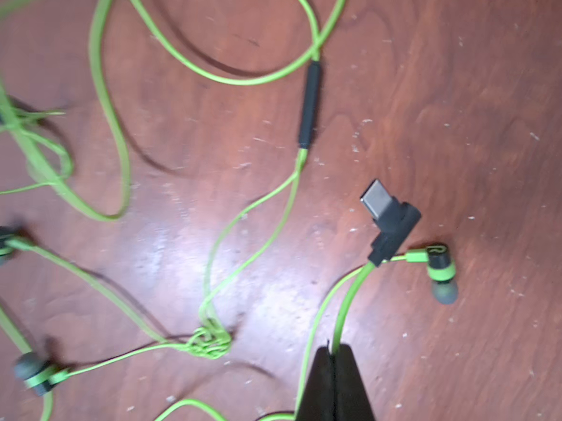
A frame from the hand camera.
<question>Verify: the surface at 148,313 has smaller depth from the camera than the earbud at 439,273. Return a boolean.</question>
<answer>False</answer>
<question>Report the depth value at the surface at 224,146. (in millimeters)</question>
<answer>I'd estimate 164 mm.</answer>
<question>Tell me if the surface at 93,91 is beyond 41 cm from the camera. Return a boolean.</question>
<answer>False</answer>
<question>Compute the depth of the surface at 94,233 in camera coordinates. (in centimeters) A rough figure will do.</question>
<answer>Around 20 cm.</answer>
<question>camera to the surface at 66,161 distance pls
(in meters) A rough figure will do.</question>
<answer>The surface at 66,161 sits about 0.19 m away.</answer>
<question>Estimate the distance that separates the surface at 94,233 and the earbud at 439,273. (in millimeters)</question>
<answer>Approximately 178 mm.</answer>
